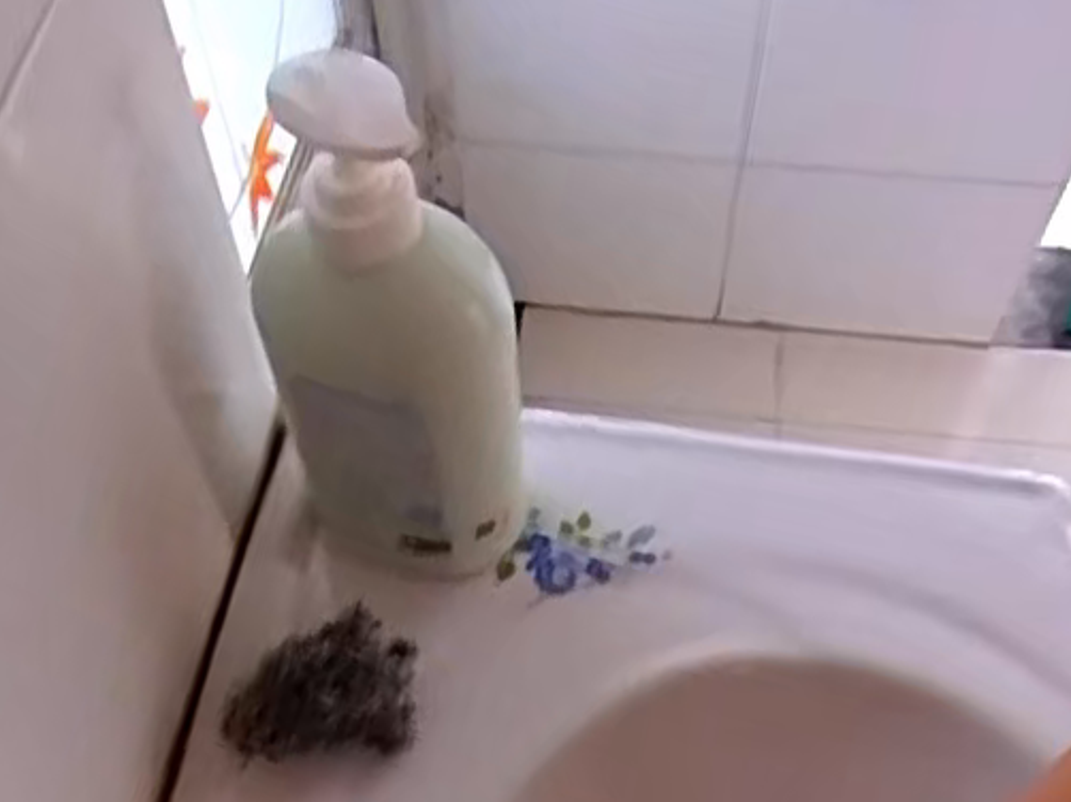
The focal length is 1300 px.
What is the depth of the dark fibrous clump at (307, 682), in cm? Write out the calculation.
Edge pixels: (223, 710), (416, 710)
Real size ≈ 7.3 cm
Size in pixels = 416 − 223 = 193 px
Depth = focal length × real size / size in pixels = 1300 × 7.3 / 193 = 49.2 cm
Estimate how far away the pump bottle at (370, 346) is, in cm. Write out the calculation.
Edge pixels: (306, 52), (457, 578)
Real size ≈ 19.8 cm
Size in pixels = √((457 − 306)² + (578 − 52)²) = 547 px
Depth = focal length × real size / size in pixels = 1300 × 19.8 / 547 = 47.1 cm
